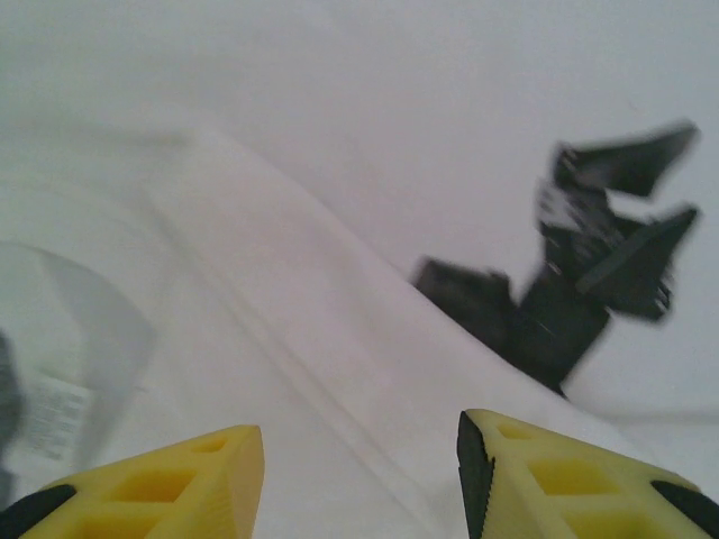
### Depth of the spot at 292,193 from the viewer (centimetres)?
16.8 cm.

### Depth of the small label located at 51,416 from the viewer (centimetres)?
17.0 cm.

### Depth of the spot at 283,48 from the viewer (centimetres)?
16.5 cm.

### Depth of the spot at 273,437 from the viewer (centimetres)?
17.4 cm.

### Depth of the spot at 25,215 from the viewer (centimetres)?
16.6 cm.

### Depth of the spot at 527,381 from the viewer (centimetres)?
17.5 cm.

